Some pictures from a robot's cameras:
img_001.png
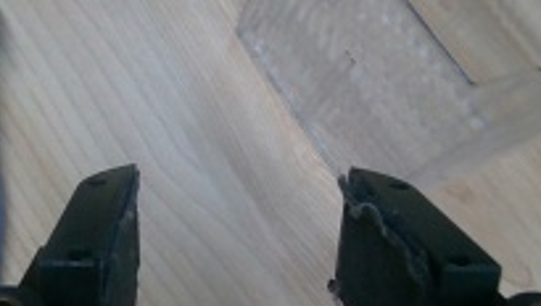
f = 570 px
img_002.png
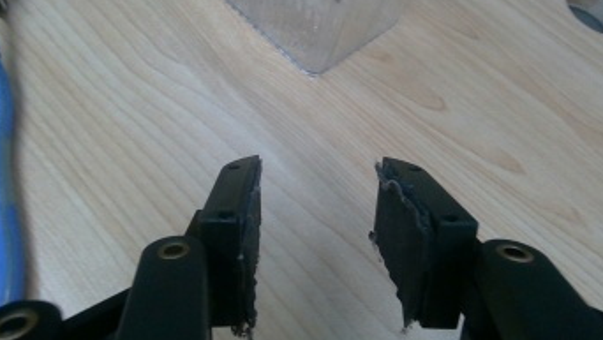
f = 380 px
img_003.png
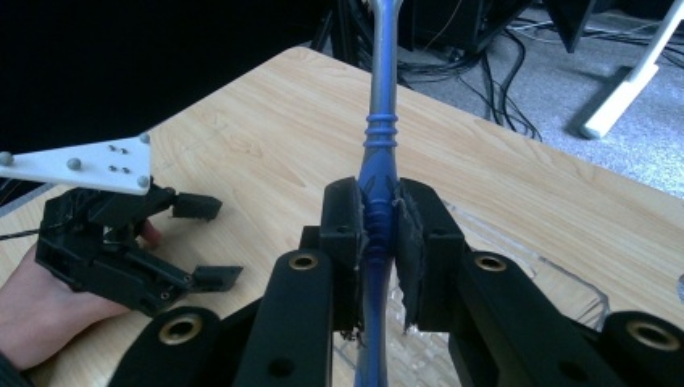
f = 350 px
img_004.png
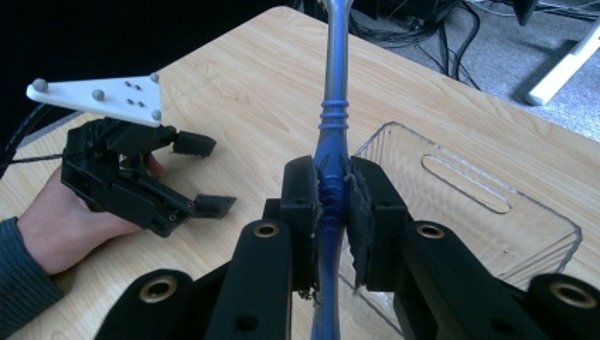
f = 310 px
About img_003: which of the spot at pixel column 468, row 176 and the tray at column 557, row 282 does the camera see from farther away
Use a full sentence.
Seen from the camera, of the spot at pixel column 468, row 176 and the tray at column 557, row 282 the further one is the spot at pixel column 468, row 176.
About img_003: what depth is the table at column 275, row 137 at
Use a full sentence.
The range from the camera to the table at column 275, row 137 is 0.411 m.
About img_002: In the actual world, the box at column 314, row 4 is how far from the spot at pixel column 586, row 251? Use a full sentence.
Between the box at column 314, row 4 and the spot at pixel column 586, row 251, the distance is 0.172 m.
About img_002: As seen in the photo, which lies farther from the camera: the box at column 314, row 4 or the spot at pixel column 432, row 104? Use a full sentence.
When the box at column 314, row 4 and the spot at pixel column 432, row 104 are compared by camera distance, the farther is the spot at pixel column 432, row 104.
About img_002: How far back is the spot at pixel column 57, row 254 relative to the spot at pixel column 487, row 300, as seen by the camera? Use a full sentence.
The additional distance from the camera to the spot at pixel column 57, row 254, beyond the spot at pixel column 487, row 300, is 0.074 m.
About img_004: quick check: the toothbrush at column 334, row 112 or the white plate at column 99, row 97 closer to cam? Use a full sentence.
Of the white plate at column 99, row 97 and the toothbrush at column 334, row 112, the one nearer the lens is the toothbrush.
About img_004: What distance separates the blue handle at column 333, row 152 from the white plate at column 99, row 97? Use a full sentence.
In the real scene, the blue handle at column 333, row 152 and the white plate at column 99, row 97 are separated by 0.166 m, point to point.
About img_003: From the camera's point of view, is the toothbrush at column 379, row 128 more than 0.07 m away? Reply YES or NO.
YES
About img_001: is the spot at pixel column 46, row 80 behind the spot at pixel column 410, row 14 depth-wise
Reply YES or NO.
YES
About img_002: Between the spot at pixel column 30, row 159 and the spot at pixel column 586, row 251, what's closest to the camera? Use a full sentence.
Between the spot at pixel column 30, row 159 and the spot at pixel column 586, row 251, the one closer to the camera is the spot at pixel column 30, row 159.
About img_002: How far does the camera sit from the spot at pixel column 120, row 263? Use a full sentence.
From the lens, the spot at pixel column 120, row 263 is about 0.145 m away.
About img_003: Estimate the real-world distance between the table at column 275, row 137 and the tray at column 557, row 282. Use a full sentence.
The direct distance between the table at column 275, row 137 and the tray at column 557, row 282 works out to 0.313 m.
